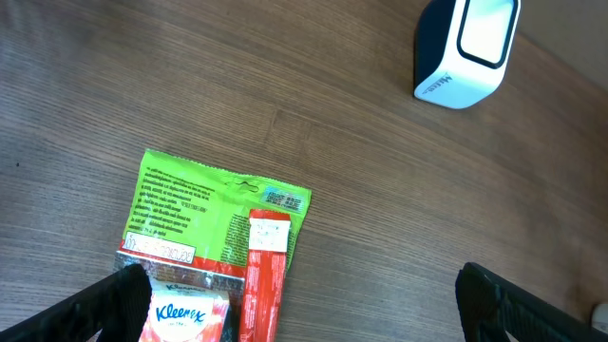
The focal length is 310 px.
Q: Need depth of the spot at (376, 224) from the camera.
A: 31.8cm
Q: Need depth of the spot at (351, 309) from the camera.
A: 29.1cm
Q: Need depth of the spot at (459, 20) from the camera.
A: 31.2cm
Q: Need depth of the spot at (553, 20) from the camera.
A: 51.8cm
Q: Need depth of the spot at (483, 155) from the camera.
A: 39.8cm
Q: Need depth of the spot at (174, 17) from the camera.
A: 27.6cm
